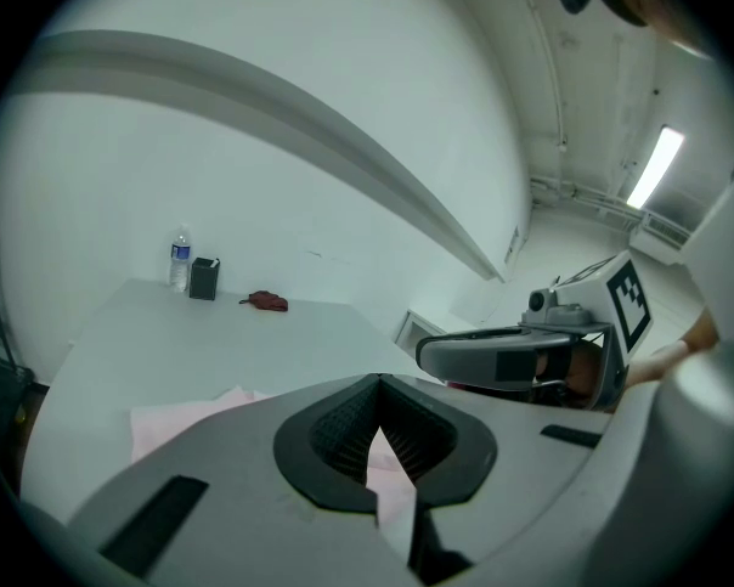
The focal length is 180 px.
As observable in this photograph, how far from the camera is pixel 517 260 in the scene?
2.63 m

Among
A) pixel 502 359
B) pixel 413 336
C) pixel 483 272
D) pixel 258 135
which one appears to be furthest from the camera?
pixel 483 272

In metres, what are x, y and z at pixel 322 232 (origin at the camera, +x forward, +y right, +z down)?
(0.741, -0.188, -0.256)

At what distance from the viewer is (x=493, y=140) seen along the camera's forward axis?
95.9 centimetres

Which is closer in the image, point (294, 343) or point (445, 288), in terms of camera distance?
point (294, 343)

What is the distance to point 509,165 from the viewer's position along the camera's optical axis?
125.7cm

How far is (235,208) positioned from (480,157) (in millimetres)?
1431

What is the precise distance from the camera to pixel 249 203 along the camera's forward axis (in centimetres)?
53.3

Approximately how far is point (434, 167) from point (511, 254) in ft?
7.70

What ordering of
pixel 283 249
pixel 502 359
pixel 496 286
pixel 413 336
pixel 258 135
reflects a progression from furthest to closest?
pixel 496 286, pixel 413 336, pixel 283 249, pixel 258 135, pixel 502 359

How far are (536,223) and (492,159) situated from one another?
2.41 metres

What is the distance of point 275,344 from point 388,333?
0.99 metres

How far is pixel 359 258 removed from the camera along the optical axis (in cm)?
90.9

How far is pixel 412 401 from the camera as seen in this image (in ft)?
0.26

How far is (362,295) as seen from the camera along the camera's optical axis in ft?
3.41

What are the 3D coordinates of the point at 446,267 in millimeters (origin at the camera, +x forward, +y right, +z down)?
(1472, 675, -216)

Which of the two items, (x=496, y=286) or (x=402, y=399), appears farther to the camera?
(x=496, y=286)

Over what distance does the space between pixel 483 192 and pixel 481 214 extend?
0.557 feet

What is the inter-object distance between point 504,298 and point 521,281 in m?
0.42

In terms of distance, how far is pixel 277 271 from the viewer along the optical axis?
701 mm

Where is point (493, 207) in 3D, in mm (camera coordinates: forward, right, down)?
(1312, 1106, -752)

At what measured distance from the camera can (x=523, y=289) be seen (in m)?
2.53

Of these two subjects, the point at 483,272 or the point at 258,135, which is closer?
the point at 258,135
